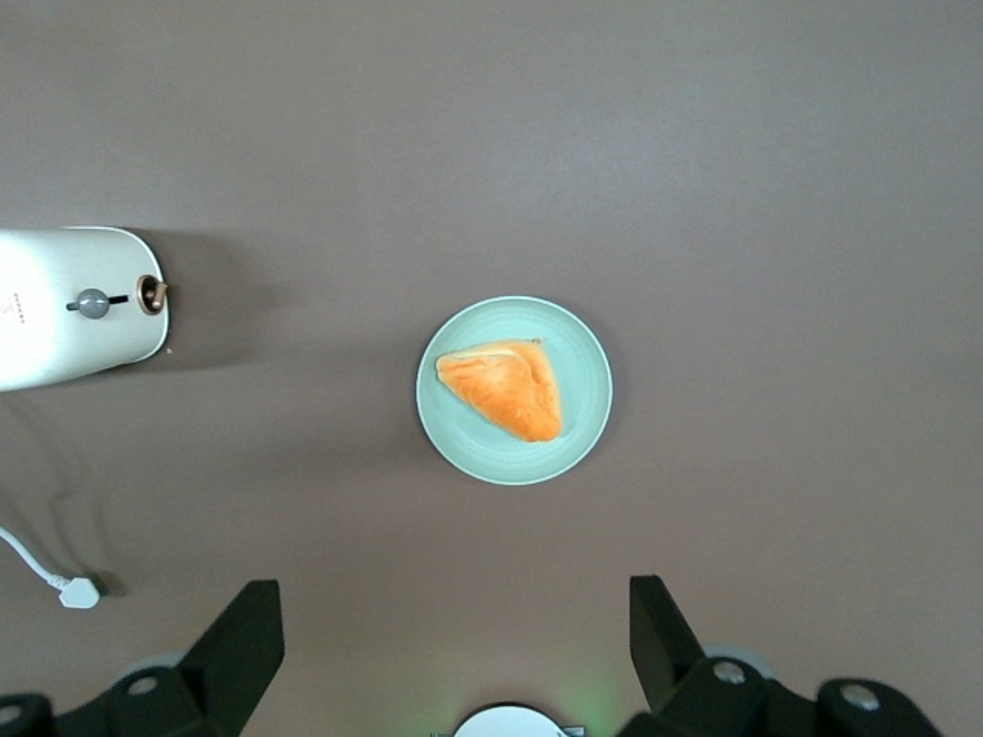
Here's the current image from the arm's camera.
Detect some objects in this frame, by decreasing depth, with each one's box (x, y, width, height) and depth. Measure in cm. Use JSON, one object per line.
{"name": "white power plug", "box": [0, 527, 101, 81], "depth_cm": 65.5}
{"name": "light blue plate", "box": [416, 296, 197, 189], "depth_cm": 62.9}
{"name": "bread slice", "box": [436, 339, 126, 103], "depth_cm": 58.2}

